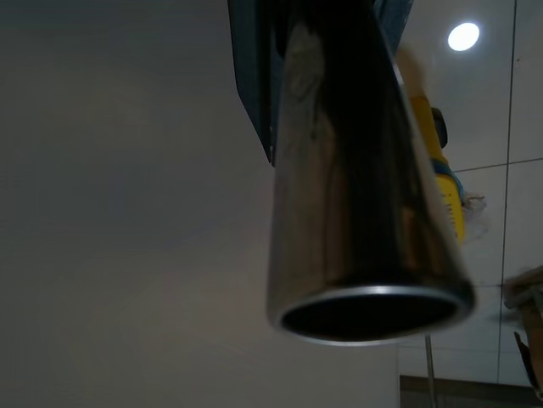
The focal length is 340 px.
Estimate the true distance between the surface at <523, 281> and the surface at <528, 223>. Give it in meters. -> ~0.253 m
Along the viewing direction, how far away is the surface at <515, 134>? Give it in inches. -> ~29.3 in
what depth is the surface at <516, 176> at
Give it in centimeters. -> ~80.3 cm
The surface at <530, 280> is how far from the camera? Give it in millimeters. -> ~995 mm
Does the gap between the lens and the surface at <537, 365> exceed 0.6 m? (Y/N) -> Y
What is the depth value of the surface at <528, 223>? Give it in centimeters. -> ~87.5 cm
